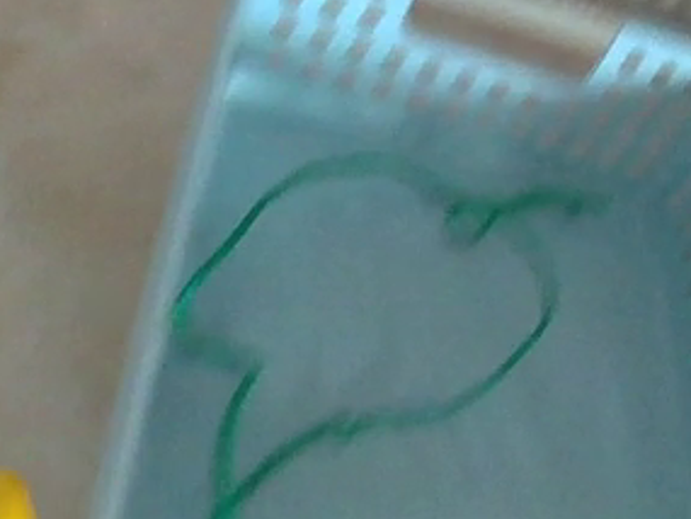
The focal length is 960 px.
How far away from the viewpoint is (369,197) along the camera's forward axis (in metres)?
0.370

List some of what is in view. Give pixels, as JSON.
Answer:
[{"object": "green cable", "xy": [352, 364]}]

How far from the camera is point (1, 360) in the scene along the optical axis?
0.294 m

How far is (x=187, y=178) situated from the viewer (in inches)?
9.71

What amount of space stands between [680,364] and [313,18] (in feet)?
0.633

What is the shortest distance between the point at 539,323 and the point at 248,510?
0.434 ft

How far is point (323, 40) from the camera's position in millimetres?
361

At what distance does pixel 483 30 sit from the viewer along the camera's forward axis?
359 millimetres

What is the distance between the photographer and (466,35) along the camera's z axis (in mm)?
360

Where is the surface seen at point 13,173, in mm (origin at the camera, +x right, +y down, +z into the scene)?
(-111, -30, 333)

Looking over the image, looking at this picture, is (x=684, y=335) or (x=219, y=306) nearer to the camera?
(x=219, y=306)

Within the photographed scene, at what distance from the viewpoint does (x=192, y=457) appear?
29.0 cm

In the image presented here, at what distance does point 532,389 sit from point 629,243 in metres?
0.095

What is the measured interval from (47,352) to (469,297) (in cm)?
14.6

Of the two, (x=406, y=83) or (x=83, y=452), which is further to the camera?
(x=406, y=83)

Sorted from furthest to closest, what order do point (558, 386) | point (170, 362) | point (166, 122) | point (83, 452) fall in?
point (166, 122) → point (558, 386) → point (170, 362) → point (83, 452)

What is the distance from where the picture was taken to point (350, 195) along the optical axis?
36.7 cm

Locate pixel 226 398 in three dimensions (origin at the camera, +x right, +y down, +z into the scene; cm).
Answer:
(-3.5, 4.2, 30.4)
